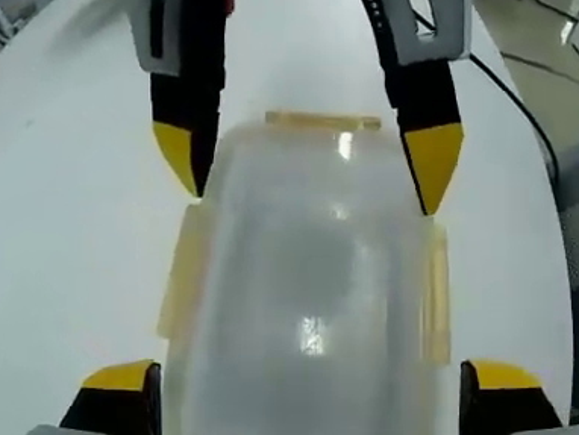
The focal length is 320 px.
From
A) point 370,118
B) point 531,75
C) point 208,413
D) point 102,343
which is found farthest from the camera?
point 531,75

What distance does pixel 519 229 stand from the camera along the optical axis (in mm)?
200

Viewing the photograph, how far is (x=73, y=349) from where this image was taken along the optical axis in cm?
19.0

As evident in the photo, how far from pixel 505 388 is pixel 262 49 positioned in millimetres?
358

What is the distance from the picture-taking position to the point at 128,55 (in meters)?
0.355

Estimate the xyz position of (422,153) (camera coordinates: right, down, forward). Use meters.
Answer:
(0.048, -0.023, 0.108)

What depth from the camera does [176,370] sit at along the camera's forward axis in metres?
0.181

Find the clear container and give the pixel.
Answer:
[305, 319]

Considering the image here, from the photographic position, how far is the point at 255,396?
0.171 m

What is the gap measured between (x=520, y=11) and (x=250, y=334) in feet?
10.873

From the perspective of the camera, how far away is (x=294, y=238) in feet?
0.708

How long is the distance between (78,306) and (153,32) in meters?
0.208

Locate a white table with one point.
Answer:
(32,258)

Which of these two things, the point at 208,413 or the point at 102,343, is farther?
the point at 102,343

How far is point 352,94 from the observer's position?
0.901 feet

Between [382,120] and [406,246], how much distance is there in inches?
4.53

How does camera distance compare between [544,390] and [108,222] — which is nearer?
[544,390]

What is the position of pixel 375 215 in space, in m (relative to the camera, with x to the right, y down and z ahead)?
(0.059, -0.001, 0.218)

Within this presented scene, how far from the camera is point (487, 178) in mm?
223
